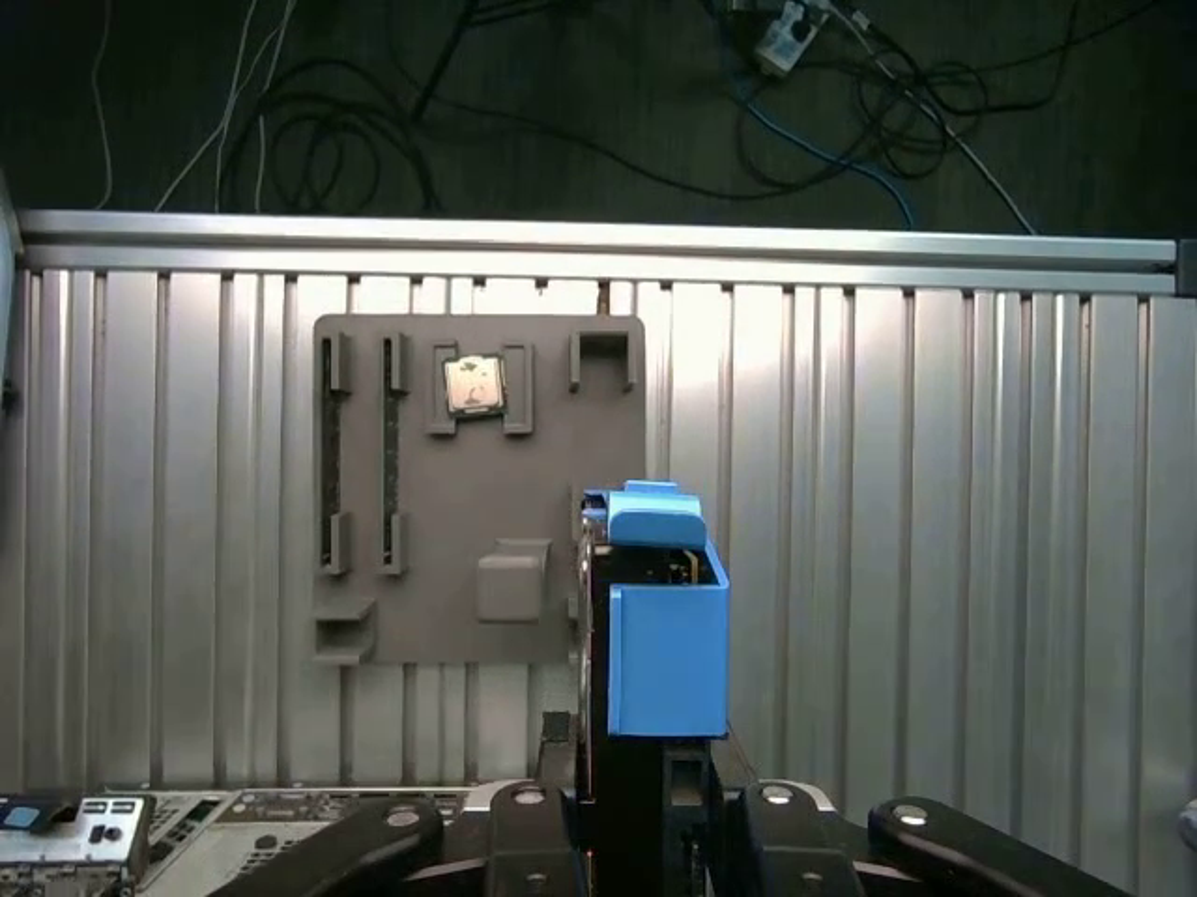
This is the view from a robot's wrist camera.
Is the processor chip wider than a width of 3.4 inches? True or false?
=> False
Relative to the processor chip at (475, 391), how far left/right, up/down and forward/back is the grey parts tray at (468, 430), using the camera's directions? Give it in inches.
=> Left: 0.3 inches, down: 0.9 inches and forward: 0.4 inches
